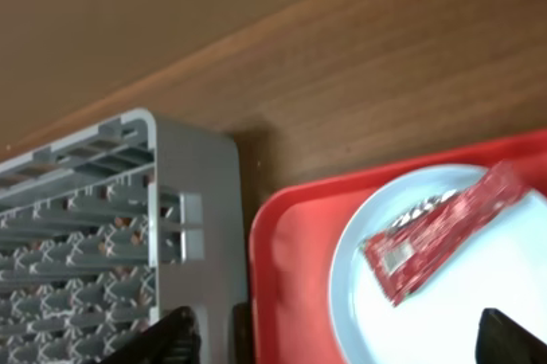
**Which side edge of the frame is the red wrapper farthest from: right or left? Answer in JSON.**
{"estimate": "left"}

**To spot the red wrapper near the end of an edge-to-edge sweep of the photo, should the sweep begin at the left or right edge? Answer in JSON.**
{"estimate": "left"}

